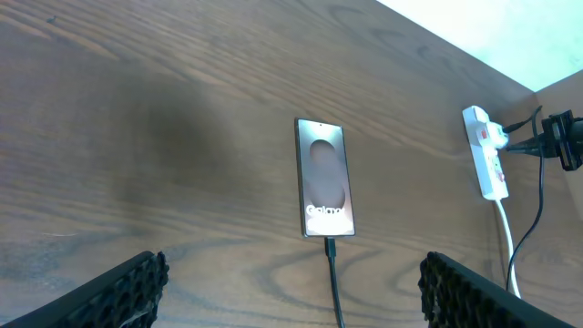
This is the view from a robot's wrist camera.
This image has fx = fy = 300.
The spot at pixel (198, 165) or the phone @ (324, 178): which one is nearer the camera? -> the spot at pixel (198, 165)
How far is the spot at pixel (280, 281) to the phone @ (324, 178)? Spell it out. -> fourteen centimetres
Give me the depth of the spot at pixel (178, 288). Spell it out. -> twenty-eight centimetres
What's the distance from my viewpoint to the spot at pixel (280, 281)? Spell it out. -> thirty-three centimetres
Which is the closer of the two, the spot at pixel (35, 133) or the spot at pixel (236, 29)? -> the spot at pixel (35, 133)
